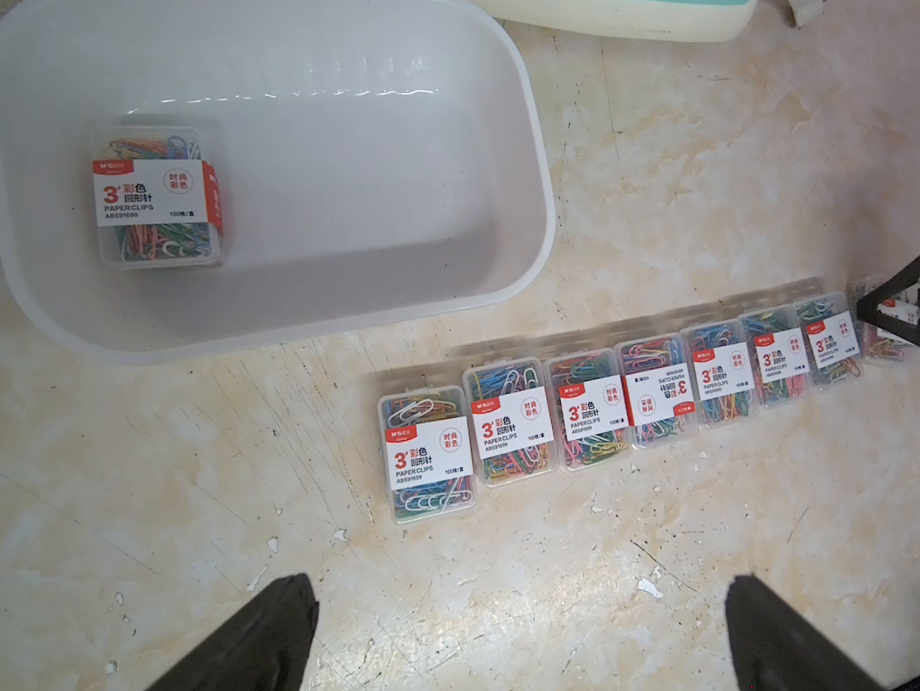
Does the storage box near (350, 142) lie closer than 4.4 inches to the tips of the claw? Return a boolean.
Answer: False
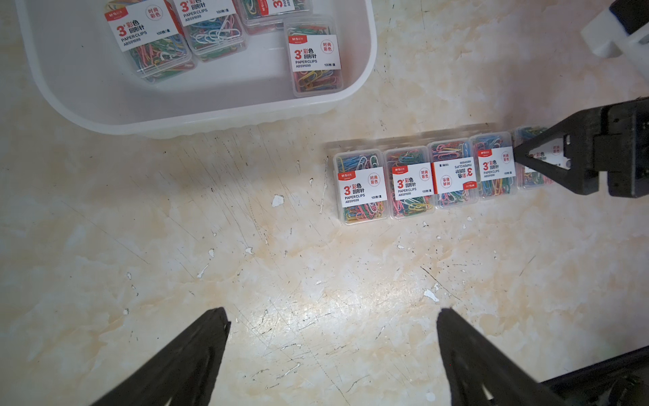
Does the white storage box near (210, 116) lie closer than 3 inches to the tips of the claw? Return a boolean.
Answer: False
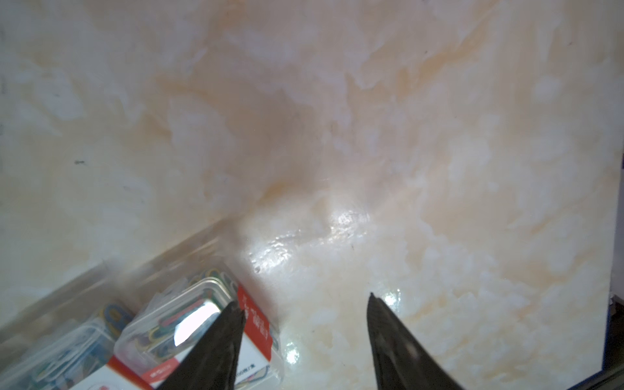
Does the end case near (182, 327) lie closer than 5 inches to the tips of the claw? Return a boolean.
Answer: True
